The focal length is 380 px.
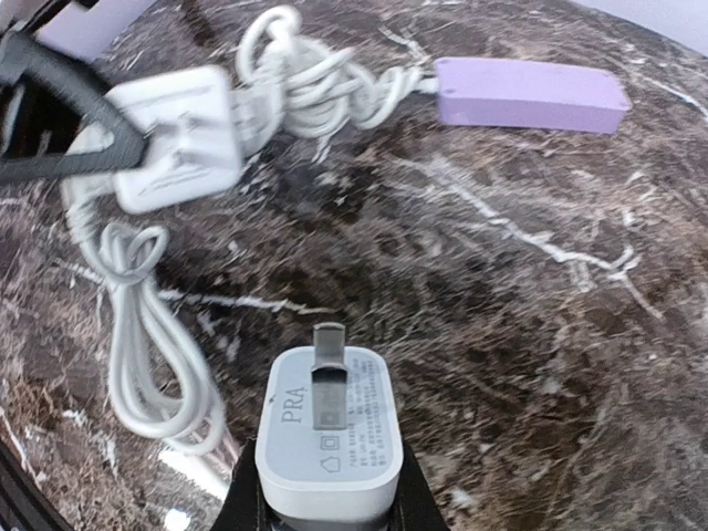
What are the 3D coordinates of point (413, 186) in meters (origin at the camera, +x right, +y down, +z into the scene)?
(0.048, -0.055, 0.255)

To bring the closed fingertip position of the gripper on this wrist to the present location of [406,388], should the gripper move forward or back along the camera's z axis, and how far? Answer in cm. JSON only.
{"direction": "forward", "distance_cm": 11.0}

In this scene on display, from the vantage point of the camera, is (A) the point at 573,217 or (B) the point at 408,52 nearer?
(A) the point at 573,217

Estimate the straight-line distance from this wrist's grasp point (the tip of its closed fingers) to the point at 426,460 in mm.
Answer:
115

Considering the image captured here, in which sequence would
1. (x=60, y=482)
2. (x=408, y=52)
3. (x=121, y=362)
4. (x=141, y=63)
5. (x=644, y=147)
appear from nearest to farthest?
(x=121, y=362), (x=60, y=482), (x=644, y=147), (x=408, y=52), (x=141, y=63)

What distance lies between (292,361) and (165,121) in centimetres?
11.5

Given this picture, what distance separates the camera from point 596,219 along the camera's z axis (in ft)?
0.730

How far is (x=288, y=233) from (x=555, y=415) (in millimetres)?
205

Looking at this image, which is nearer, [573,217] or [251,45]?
[251,45]

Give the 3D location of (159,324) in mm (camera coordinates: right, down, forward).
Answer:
(-93, 29, 176)

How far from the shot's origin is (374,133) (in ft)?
0.919

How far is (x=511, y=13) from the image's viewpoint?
0.327 m

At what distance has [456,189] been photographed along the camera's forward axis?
0.249 metres

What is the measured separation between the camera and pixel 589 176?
0.774 feet

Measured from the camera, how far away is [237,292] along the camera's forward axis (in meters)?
0.245

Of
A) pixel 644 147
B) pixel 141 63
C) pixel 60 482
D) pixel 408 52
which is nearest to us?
pixel 60 482

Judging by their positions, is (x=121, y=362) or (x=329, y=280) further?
(x=329, y=280)

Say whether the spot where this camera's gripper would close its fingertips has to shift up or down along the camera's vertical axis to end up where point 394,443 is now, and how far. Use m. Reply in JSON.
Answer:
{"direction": "up", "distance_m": 0.019}

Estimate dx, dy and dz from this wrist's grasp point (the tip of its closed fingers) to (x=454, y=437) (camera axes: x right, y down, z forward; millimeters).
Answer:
(60, 42, 94)

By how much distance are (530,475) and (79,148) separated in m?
0.272

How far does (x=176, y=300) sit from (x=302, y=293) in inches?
3.69

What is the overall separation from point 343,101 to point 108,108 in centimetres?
12.9

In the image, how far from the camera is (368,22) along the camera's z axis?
1.138 ft

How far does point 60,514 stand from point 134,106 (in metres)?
0.300

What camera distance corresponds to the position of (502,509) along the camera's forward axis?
0.166 metres

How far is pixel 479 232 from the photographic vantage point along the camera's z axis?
233 millimetres

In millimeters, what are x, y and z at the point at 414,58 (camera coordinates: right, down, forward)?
(65, -193, 311)
